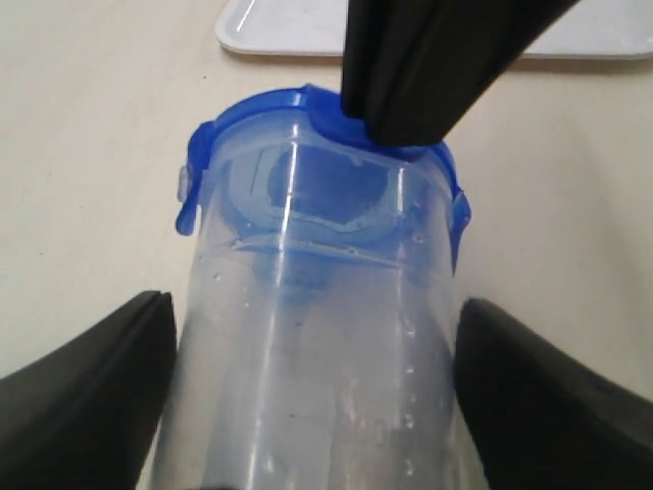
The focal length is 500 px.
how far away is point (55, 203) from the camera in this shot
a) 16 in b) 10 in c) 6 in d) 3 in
b
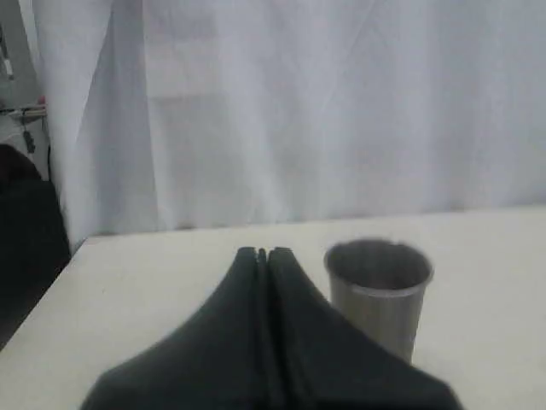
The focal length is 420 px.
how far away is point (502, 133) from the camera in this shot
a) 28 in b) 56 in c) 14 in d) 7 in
a
